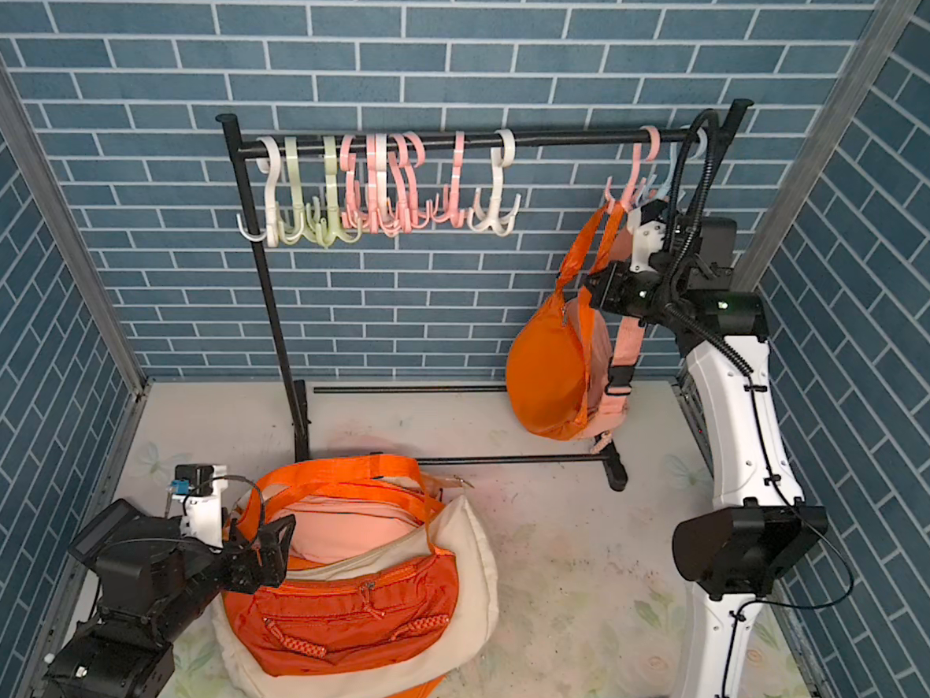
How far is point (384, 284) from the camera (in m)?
1.093
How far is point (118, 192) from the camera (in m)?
0.950
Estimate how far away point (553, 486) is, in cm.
107.8
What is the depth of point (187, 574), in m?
0.570
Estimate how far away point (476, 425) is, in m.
1.178
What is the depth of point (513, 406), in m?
1.131
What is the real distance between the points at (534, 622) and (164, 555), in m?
0.613
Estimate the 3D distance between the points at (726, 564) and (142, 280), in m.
1.029
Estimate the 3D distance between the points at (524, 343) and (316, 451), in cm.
44.4
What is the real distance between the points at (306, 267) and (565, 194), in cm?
46.3
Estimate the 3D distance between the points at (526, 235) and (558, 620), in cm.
64.8
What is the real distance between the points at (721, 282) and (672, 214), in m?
0.125
